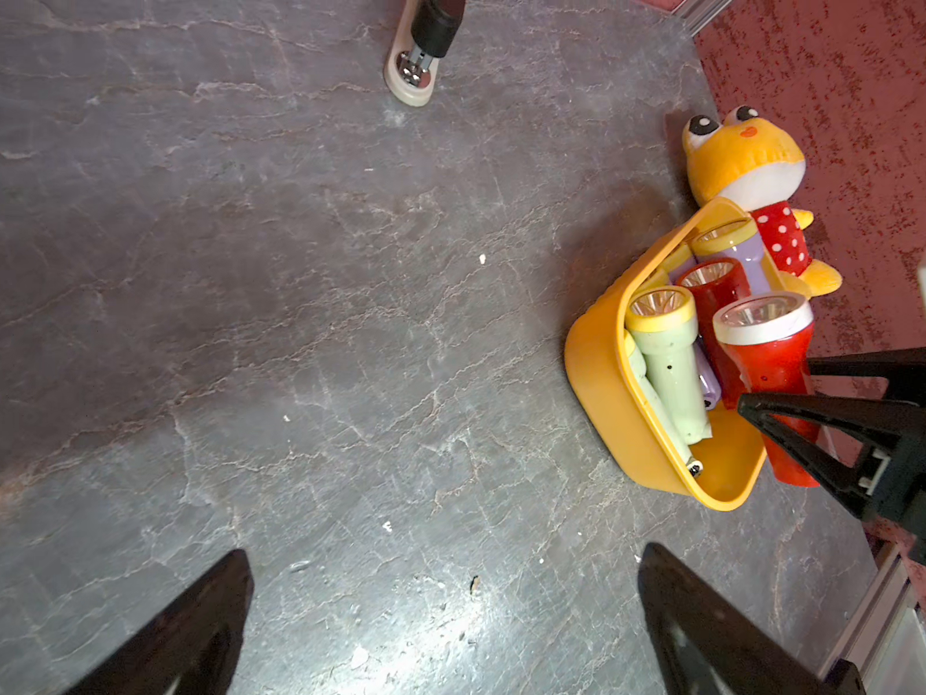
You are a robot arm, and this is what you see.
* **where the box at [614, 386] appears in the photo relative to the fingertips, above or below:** Above.
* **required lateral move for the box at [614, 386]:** Right.
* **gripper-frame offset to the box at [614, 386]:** Right: 4.4 inches; down: 2.0 inches; forward: 6.1 inches.
